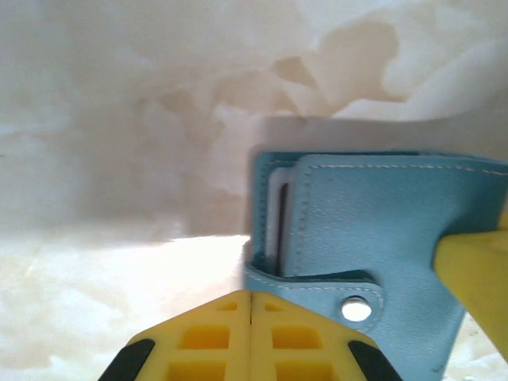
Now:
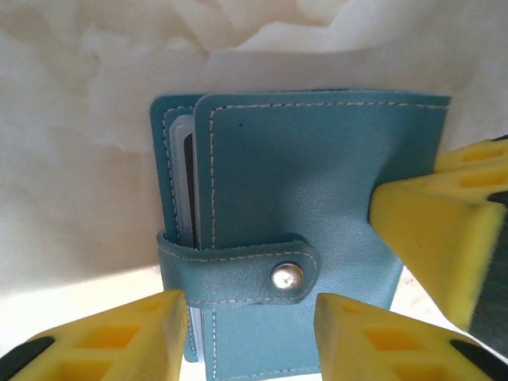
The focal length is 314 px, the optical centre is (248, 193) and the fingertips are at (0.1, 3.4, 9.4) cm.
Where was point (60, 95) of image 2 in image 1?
[192, 150]
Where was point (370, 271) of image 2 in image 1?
[431, 314]
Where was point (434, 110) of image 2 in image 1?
[499, 176]
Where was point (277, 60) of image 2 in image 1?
[361, 127]
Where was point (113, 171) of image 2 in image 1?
[220, 208]
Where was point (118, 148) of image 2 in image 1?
[226, 190]
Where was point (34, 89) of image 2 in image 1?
[175, 145]
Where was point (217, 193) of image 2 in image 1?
[303, 233]
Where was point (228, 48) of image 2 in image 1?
[322, 117]
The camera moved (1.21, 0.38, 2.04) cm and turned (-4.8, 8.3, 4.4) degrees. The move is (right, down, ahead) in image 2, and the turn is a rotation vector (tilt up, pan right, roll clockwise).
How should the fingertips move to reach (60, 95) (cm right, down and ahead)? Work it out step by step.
In image 1: (192, 150)
Lens distortion: small
Corrected for the turn = (192, 150) rotated by (4.8, -8.3, -4.4) degrees = (138, 127)
Shift in x = 138 − 60 = 78 px
Pixels from centre = 138 − 248 = -110 px
Depth = (focal length × move right − pixels from centre × move ahead) ÷ shift = (314 × 1.21 − (-110) × 2.04) ÷ 78 = (379.94 − (-224.4)) ÷ 78 = 604.34 ÷ 78 = 7.7 cm
Right of the camera = (x − centre x) × depth ÷ focal length = (60 − 248) × 7.7 ÷ 314 = -4.6 cm
Down from the camera = (y − centre y) × depth ÷ focal length = (95 − 193) × 7.7 ÷ 314 = -2.4 cm
From the fingertips = (right, down, depth) − fingertips = (-4.6, -2.4, 7.7) − (0.1, 3.4, 9.4) = (-4.7, -5.8, -1.7) cm
Would closing now pinch that exact spot? no
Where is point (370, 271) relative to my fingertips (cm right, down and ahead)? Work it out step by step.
In image 1: (431, 314)
Lens distortion: small
Corrected for the turn = (431, 314) rotated by (4.8, -8.3, -4.4) degrees = (378, 266)
Shift in x = 378 − 370 = 8 px, too small to triangulate
Depth ≈ 10.6 cm
Right of the camera = (x − centre x) × depth ÷ focal length = (370 − 248) × 10.6 ÷ 314 = 4.1 cm
Down from the camera = (y − centre y) × depth ÷ focal length = (271 − 193) × 10.6 ÷ 314 = 2.6 cm
From the fingertips = (right, down, depth) − fingertips = (4.1, 2.6, 10.6) − (0.1, 3.4, 9.4) = (4.0, -0.8, 1.2) cm
Would closing now pinch that exact spot? maybe
